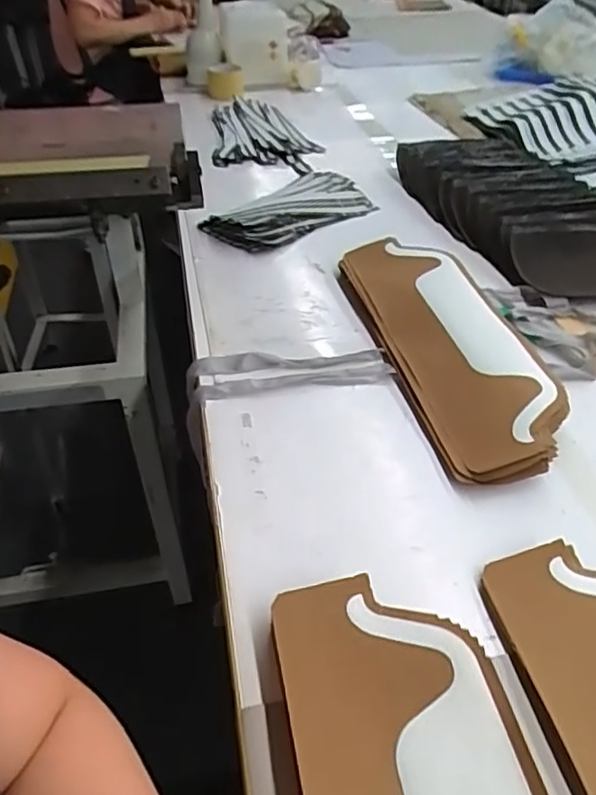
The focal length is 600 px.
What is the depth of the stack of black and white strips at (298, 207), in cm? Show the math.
Endpoints: (216, 239), (358, 186)
Physical size ≈ 23.9 cm
Apparent size = √((358 - 216)² + (239 - 186)²) = 152 px
Distance from the camera = focal length × physical size / apparent size = 600 × 23.9 / 152 = 94.3 cm
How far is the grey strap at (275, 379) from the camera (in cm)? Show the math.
Endpoints: (186, 382), (384, 353)
Physical size ≈ 22.1 cm
Apparent size = √((384 - 186)² + (382 - 353)²) = 200 px
Distance from the camera = focal length × physical size / apparent size = 600 × 22.1 / 200 = 66.3 cm
